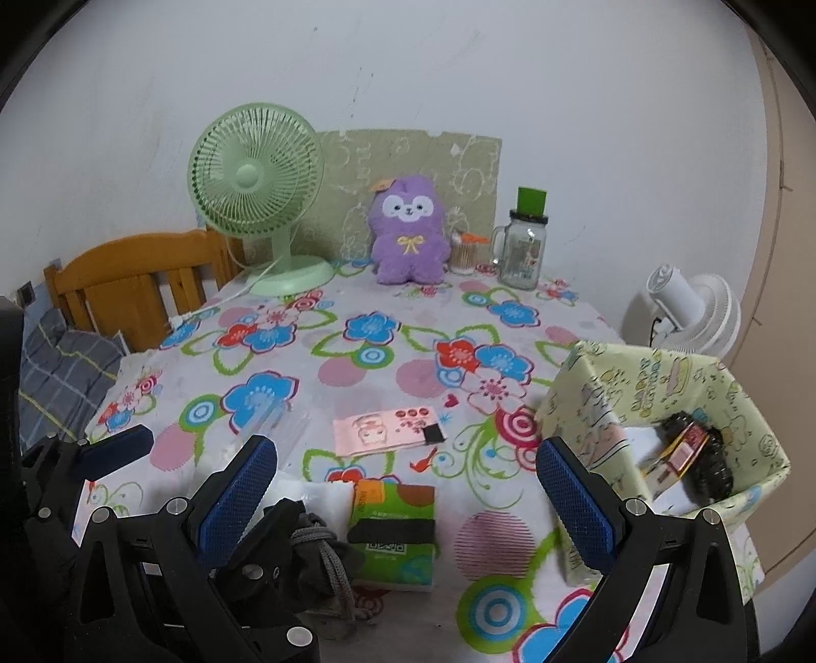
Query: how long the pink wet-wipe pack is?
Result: 3.6 in.
